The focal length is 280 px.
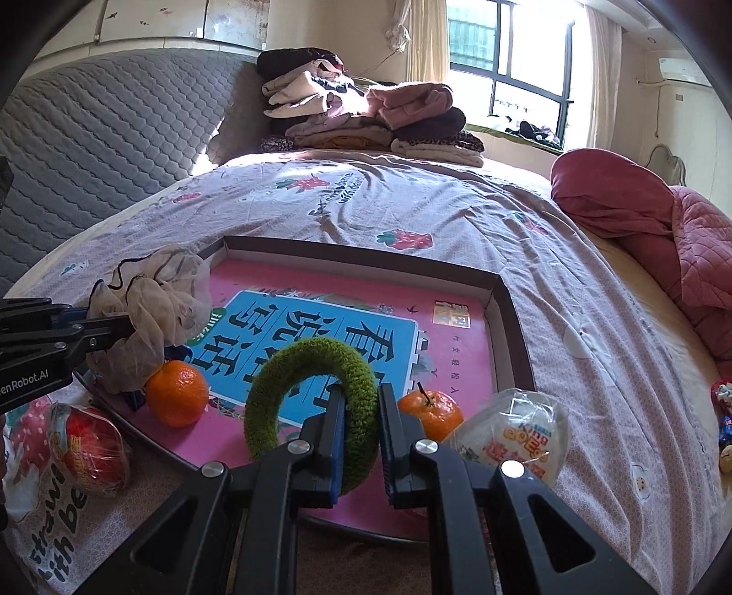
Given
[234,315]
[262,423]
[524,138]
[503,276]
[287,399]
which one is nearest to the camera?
[262,423]

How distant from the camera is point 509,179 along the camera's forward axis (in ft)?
2.65

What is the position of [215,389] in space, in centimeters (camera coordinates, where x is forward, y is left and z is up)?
(16.2, 9.6, -4.5)

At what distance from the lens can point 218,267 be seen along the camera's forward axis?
28.2 cm

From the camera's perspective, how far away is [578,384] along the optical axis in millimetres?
174

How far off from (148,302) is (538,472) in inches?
8.14

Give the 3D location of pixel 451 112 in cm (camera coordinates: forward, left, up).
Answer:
(84.7, -34.8, 82.3)

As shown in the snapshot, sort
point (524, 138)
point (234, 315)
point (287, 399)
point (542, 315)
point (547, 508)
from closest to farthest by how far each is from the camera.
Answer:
1. point (547, 508)
2. point (287, 399)
3. point (234, 315)
4. point (542, 315)
5. point (524, 138)

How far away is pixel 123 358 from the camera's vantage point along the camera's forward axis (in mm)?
117

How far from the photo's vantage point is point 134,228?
14.95 inches

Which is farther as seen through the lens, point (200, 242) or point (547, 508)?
point (200, 242)

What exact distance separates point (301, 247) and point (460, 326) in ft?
0.56

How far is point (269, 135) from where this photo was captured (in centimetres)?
107.6

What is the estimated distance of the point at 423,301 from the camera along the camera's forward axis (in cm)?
24.5

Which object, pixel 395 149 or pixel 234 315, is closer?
pixel 234 315

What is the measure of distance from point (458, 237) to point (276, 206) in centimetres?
28.8

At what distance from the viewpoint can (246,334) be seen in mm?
204

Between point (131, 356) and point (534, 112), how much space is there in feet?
12.30

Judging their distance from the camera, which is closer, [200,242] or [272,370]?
[272,370]

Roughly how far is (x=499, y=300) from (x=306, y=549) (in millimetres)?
232

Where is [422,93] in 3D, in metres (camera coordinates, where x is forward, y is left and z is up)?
(0.826, -0.236, 0.899)

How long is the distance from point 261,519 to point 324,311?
0.619ft

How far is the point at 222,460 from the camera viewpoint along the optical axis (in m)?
0.13
